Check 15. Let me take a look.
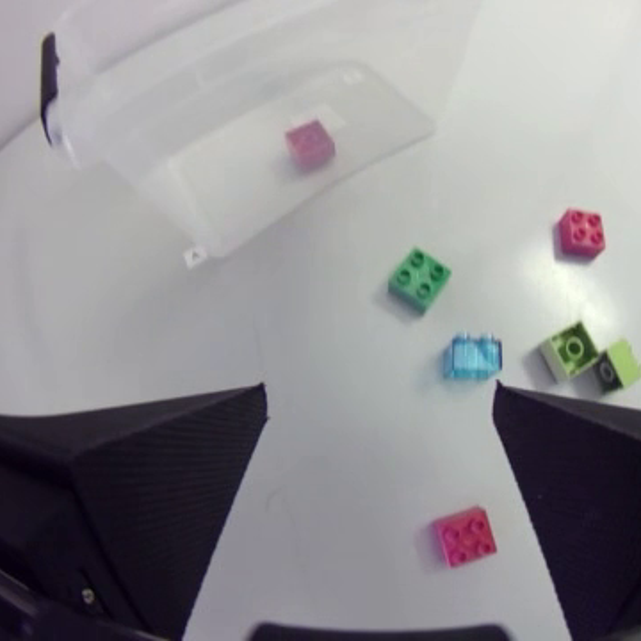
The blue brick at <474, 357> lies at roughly 23.9 cm from the camera.
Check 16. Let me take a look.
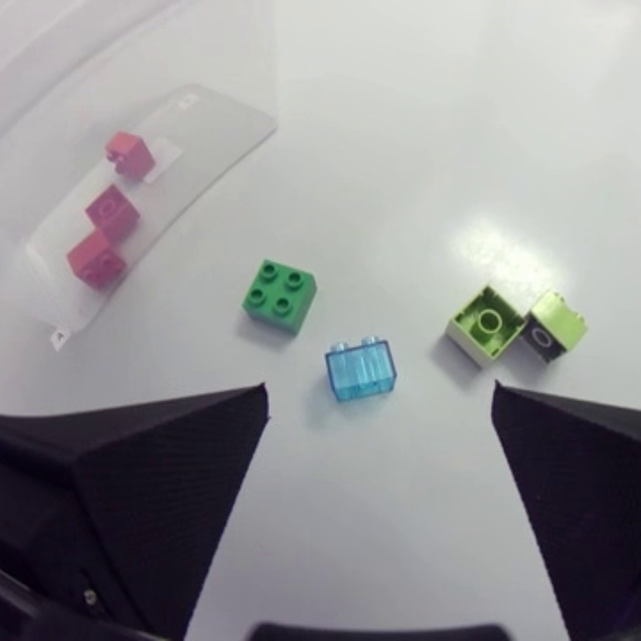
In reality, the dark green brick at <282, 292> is 3.6 cm wide.
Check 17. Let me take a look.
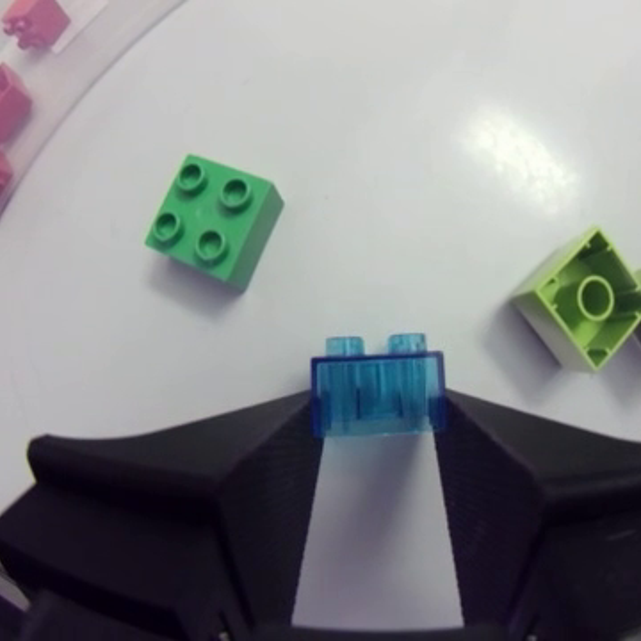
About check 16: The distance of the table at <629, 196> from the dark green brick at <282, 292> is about 27.4 cm.
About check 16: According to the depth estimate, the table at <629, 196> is 27.6 cm from the camera.
